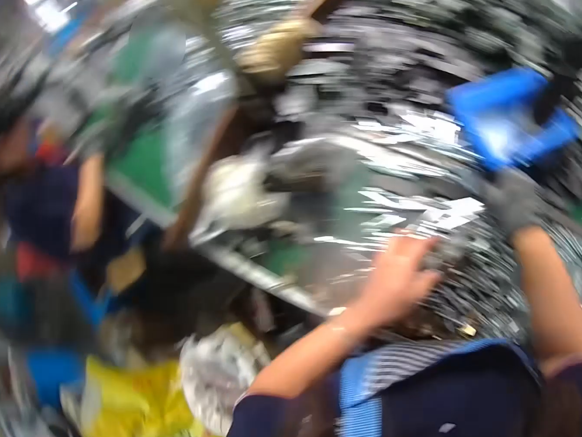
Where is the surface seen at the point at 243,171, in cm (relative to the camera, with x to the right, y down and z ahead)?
(-7.4, -7.1, 39.6)

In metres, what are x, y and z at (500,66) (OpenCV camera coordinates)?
(0.407, -0.322, 0.349)

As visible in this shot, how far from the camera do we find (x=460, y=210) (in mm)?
340

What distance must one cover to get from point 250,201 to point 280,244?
9.0 centimetres

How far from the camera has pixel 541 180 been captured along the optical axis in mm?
291

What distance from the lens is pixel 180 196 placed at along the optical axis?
42.8 centimetres

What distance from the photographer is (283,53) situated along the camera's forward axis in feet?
1.274

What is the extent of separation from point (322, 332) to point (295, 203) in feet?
0.899

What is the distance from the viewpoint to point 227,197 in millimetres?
391

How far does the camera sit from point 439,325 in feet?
1.099

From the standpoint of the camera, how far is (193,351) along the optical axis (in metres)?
0.702

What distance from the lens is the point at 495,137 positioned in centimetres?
29.4

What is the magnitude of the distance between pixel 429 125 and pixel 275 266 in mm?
351

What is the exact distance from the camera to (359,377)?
21.1cm

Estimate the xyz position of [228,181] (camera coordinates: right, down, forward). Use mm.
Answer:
(-96, -56, 395)

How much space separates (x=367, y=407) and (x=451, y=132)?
1.361 feet
